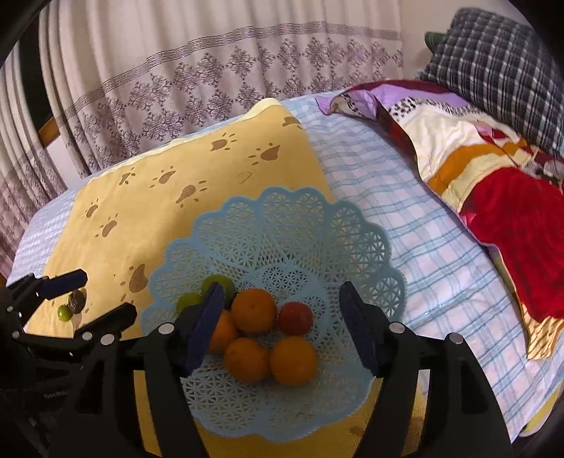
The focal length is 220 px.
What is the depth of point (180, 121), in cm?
70.8
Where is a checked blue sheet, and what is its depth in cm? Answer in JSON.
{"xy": [388, 197], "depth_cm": 25.4}
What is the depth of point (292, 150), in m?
0.350
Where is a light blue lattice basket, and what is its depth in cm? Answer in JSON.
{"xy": [293, 226], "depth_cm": 22.0}
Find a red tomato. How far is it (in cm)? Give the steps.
Pixel: (295, 318)
Edge pixels: (276, 318), (313, 319)
Size in the image = √((313 - 276)² + (319 - 318)²) = 37 px
Real size ≈ 2.9 cm
Depth = focal length × real size / size in the image = 220 × 2.9 / 37 = 17.2 cm
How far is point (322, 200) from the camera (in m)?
0.197
